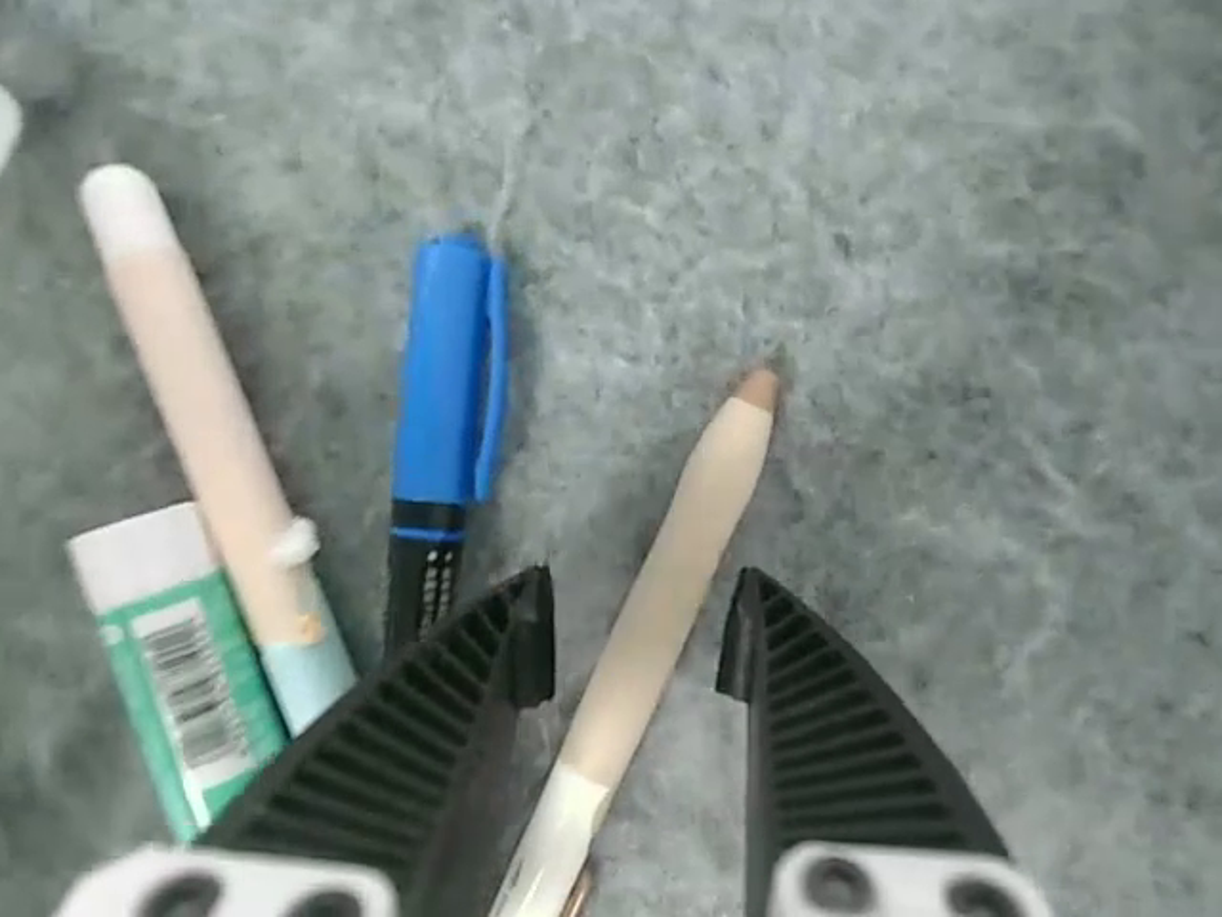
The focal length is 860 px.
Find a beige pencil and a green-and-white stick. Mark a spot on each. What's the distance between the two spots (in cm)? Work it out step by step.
Beige pencil: pixel (669, 554), depth ≈ 13.9 cm
Green-and-white stick: pixel (165, 652), depth ≈ 13.4 cm
Difference across the image ≈ 8.0 cm
Depth difference = 13.9 − 13.4 = 0.5 cm
Total distance = √(difference across the image² + depth difference²) = √(8.0² + 0.5²) = 8.0 cm
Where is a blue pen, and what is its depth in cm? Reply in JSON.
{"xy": [451, 409], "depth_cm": 13.6}
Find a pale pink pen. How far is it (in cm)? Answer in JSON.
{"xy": [193, 381], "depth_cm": 14.0}
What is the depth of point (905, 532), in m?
0.136
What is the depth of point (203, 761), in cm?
13.5
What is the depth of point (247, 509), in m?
0.139
